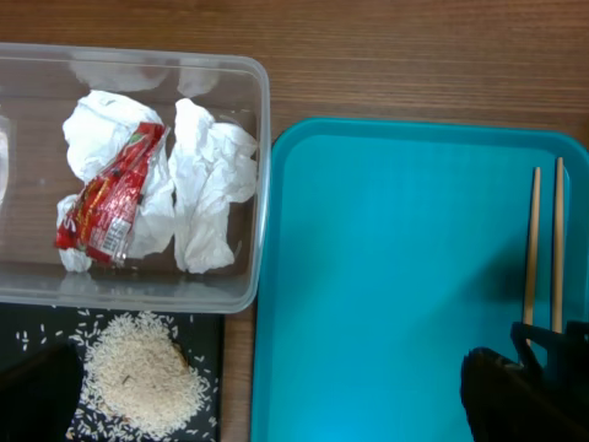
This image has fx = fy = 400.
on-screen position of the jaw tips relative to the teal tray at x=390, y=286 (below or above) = below
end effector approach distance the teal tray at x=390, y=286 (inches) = 10
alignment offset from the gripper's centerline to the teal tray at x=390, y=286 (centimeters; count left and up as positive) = [-11, -15]
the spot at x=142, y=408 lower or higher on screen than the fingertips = lower
